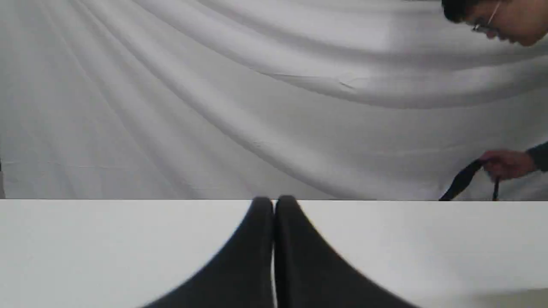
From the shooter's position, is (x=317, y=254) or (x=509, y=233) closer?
(x=317, y=254)

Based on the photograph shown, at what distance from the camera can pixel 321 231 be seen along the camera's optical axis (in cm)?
61.8

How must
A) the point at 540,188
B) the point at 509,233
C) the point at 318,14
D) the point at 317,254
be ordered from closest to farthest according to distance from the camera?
the point at 317,254, the point at 509,233, the point at 318,14, the point at 540,188

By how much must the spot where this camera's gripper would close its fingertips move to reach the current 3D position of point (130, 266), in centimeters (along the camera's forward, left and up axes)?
(41.1, 19.3, -15.5)

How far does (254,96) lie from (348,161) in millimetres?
387

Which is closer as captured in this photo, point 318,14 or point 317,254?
point 317,254

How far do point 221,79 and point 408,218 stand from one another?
0.718m

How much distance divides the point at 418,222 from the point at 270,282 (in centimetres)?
62.7

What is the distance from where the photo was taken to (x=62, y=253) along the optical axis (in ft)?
1.856

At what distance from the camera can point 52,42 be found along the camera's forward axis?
114.8 cm

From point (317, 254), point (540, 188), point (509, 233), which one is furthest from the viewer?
point (540, 188)

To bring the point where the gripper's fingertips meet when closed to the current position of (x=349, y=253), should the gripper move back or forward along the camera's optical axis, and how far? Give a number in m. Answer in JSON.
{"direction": "forward", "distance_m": 0.432}

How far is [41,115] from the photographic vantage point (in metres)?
1.194

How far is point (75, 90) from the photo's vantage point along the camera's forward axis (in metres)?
1.183

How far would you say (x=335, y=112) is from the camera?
1213 millimetres

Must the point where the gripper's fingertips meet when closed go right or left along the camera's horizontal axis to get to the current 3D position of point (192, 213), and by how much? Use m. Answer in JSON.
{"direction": "left", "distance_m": 0.138}

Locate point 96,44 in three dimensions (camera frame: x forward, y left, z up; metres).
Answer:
(1.152, 0.513, 0.259)

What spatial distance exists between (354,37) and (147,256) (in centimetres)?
82.4

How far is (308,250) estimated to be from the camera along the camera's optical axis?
8.4 cm

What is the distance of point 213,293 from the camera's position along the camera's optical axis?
6.5 centimetres

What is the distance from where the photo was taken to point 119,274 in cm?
51.4

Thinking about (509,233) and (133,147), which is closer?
(509,233)

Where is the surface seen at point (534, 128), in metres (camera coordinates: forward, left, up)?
(1.283, -0.876, 0.010)

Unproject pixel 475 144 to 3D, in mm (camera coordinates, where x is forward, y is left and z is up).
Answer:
(1309, -692, -43)

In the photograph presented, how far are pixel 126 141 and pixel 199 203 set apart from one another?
0.620 meters

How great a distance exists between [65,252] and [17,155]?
2.687 ft

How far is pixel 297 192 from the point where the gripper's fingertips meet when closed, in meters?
1.223
